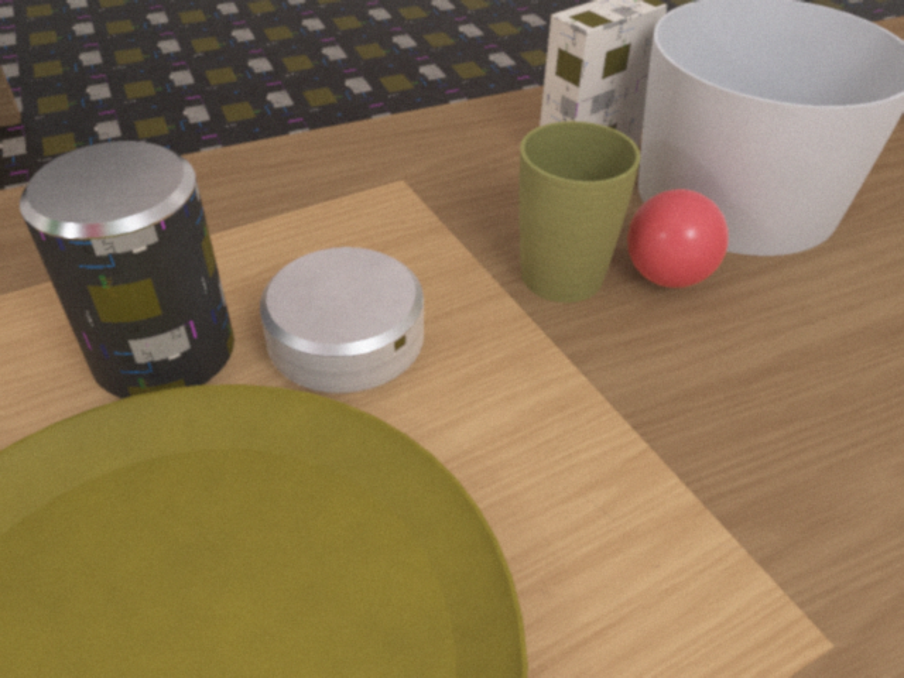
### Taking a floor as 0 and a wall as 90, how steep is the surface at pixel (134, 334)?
Roughly 90°.

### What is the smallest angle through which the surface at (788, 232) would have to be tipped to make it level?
Roughly 84°.

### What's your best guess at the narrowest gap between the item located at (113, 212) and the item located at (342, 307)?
Roughly 1.7 centimetres.

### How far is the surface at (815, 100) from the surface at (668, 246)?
Roughly 20.5 centimetres.

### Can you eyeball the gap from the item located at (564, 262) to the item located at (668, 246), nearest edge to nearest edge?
Roughly 0.8 centimetres.

